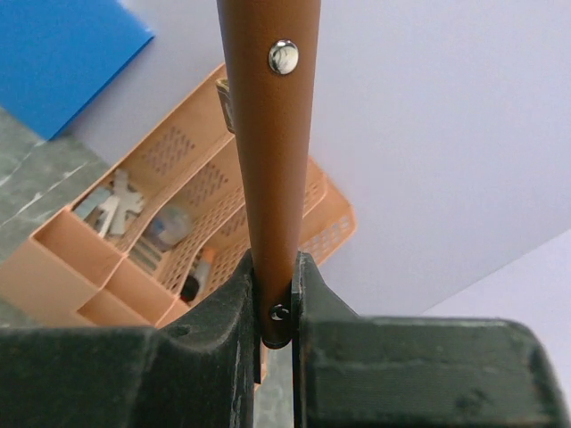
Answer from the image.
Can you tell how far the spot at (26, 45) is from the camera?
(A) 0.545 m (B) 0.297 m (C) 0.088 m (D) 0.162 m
(A)
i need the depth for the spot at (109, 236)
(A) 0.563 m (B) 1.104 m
(A)
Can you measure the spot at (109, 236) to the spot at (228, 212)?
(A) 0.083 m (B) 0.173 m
(B)
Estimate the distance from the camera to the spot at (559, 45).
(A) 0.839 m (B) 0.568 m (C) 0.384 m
(B)
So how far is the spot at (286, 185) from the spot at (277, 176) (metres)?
0.004 m
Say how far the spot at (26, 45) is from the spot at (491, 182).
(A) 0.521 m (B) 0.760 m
(B)
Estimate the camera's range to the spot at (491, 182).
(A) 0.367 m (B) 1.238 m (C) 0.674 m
(C)
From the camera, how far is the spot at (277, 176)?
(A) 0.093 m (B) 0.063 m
(A)
